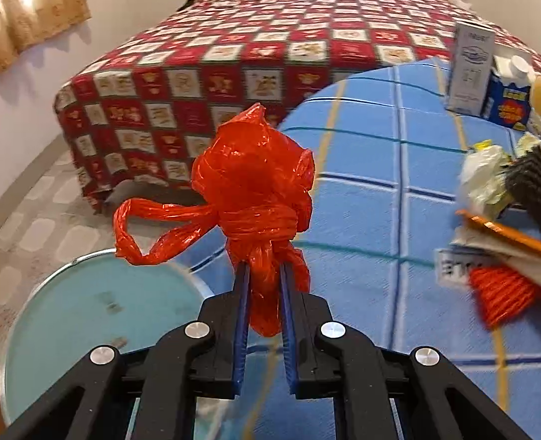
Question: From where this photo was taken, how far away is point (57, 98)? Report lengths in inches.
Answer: roughly 30.6 inches

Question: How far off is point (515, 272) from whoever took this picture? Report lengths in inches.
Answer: roughly 6.5 inches

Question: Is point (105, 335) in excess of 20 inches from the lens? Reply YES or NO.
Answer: NO

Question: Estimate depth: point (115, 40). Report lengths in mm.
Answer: roughly 1856 millimeters

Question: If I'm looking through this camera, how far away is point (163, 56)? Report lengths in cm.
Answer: roughly 68.2 centimeters

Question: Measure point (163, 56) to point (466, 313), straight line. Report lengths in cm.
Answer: roughly 81.8 centimeters

